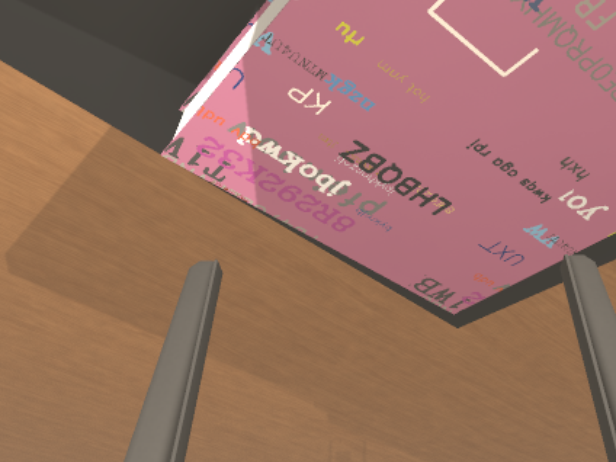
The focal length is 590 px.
### Please estimate how far the point at [53, 368] lies from the book located at [554, 32]. Measure in centimeters.
Approximately 269 centimetres

### What's the distance from my viewpoint to the book located at [554, 32]? Measure in centimeters.
Approximately 16 centimetres

### Give the depth of the point at [53, 368] relative to the camera. Measure in centimeters.
Approximately 254 centimetres

